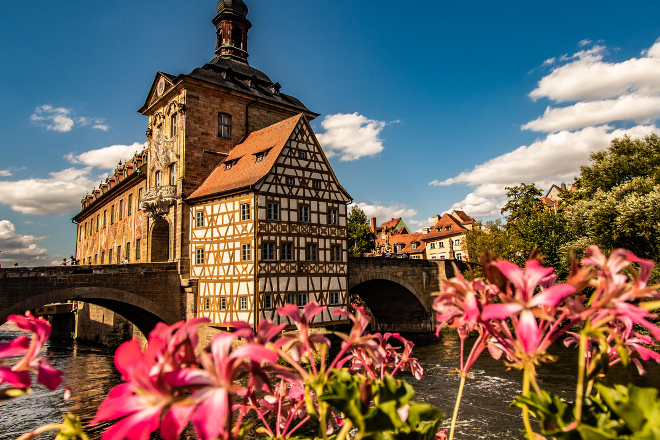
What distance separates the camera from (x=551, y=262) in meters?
26.4

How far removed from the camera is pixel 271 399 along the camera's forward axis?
1724 millimetres

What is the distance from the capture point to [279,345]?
1194mm

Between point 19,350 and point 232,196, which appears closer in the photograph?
point 19,350

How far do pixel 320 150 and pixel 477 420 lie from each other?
1372cm

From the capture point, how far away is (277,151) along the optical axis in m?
20.2

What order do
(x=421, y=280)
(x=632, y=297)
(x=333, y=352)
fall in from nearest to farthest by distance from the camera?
(x=632, y=297), (x=333, y=352), (x=421, y=280)

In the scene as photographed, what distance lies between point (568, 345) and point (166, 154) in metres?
26.0

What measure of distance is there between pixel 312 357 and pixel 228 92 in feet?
84.2

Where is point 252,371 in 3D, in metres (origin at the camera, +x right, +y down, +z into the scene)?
(-0.16, 0.32, 0.99)

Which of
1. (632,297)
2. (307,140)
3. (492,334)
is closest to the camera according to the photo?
(632,297)

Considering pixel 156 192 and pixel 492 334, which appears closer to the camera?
pixel 492 334

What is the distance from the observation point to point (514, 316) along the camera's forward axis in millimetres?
1242

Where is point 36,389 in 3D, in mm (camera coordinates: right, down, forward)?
(-11584, 6717, 18933)

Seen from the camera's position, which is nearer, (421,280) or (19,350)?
(19,350)

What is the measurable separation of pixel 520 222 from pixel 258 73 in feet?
67.0

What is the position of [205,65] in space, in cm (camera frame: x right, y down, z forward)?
(-721, -906, 2700)

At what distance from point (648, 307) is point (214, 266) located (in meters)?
20.6

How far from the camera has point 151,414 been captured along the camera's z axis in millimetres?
896

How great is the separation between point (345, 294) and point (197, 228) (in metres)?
7.69

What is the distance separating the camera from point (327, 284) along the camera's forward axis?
20933mm

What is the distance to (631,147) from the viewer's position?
22.7 meters

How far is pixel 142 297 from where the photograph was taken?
20.1 meters
